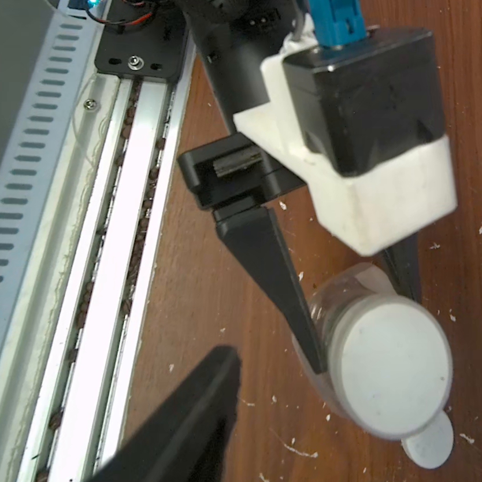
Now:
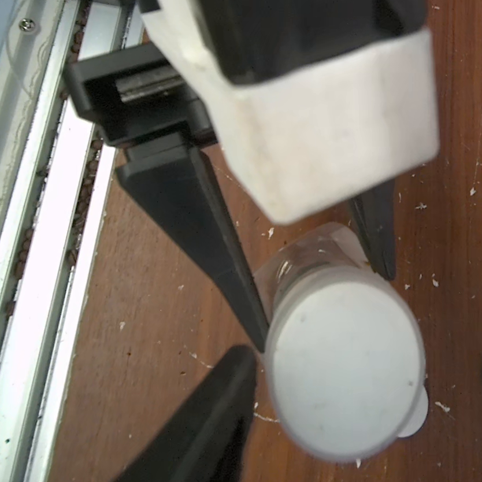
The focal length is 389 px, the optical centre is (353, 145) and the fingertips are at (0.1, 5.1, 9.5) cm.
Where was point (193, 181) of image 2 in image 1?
[271, 233]
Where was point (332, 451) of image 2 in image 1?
[386, 431]
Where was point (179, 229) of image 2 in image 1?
[258, 272]
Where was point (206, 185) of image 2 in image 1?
[278, 236]
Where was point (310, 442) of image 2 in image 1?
[370, 424]
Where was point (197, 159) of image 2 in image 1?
[272, 216]
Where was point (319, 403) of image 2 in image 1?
[376, 393]
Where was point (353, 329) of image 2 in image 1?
[397, 338]
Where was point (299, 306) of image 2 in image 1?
[356, 323]
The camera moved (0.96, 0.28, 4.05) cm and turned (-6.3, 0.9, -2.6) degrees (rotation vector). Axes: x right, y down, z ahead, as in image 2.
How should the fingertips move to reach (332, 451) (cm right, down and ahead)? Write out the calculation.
Same point in image 1: (386, 431)
Lens distortion: small
Without the rotation = (386, 431) rotated by (6.3, -0.9, 2.6) degrees = (367, 371)
Shift in y = 371 − 451 = -80 px
Pixels from centre = 371 − 145 = 226 px
Depth = (focal length × move down − pixels from centre × move ahead) ÷ shift = (389 × 0.28 − 226 × 4.05) ÷ (-80) = (108.92 − 915.3) ÷ (-80) = -806.38 ÷ (-80) = 10.1 cm
Right of the camera ≈ -0.6 cm
Down from the camera ≈ 7.4 cm
From the fingertips = (right, down, depth) − fingertips = (-0.6, 7.4, 10.1) − (0.1, 5.1, 9.5) = (-0.7, 2.3, 0.6) cm
Between the fingers? no
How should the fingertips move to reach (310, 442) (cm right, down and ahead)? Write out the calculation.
Same point in image 1: (370, 424)
Lens distortion: small
Without the rotation = (370, 424) rotated by (6.3, -0.9, 2.6) degrees = (352, 364)
Shift in y = 364 − 442 = -78 px
Pixels from centre = 364 − 145 = 219 px
Depth = (focal length × move down − pixels from centre × move ahead) ÷ shift = (389 × 0.28 − 219 × 4.05) ÷ (-78) = (108.92 − 886.95) ÷ (-78) = -778.03 ÷ (-78) = 10.0 cm
Right of the camera ≈ -1.1 cm
Down from the camera ≈ 7.1 cm
From the fingertips = (right, down, depth) − fingertips = (-1.1, 7.1, 10.0) − (0.1, 5.1, 9.5) = (-1.2, 2.0, 0.5) cm
Between the fingers? no
